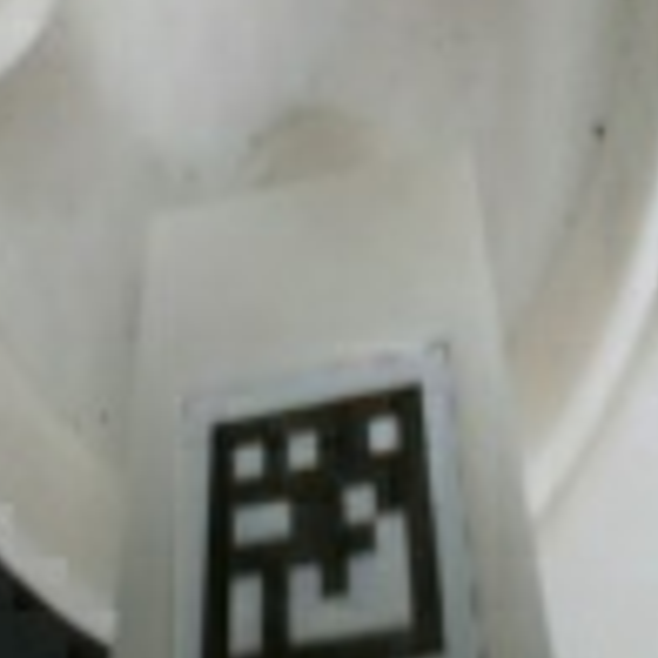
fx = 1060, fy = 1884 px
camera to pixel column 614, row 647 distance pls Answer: 5 in
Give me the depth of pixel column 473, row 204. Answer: 4 in
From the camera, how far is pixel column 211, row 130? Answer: 5 in
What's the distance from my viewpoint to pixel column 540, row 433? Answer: 5 in
